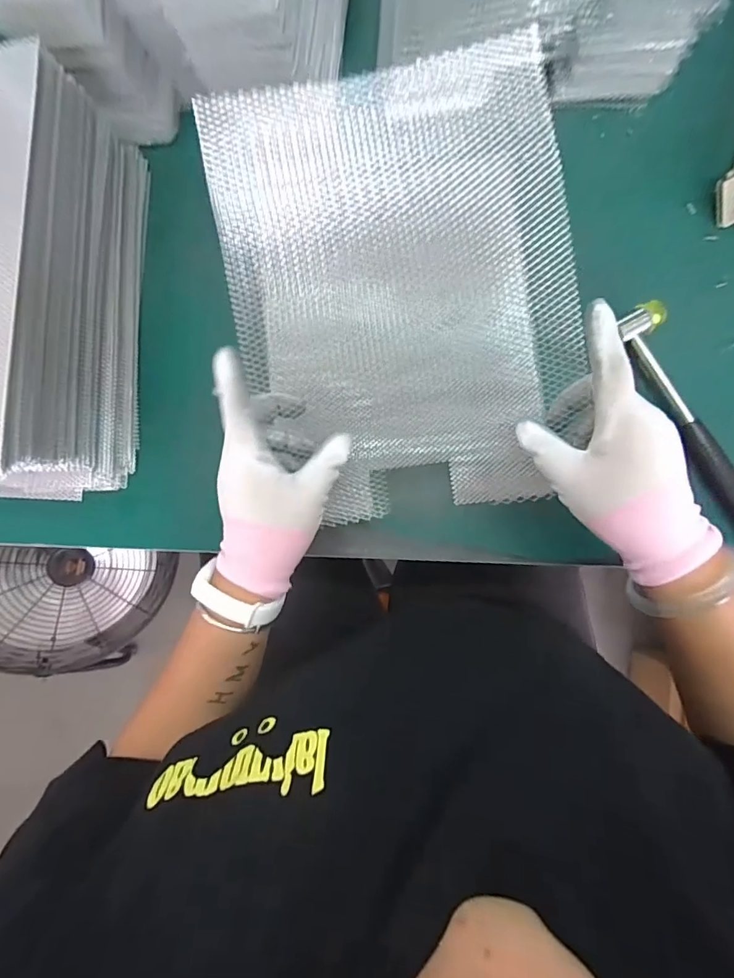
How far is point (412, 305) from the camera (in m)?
0.344
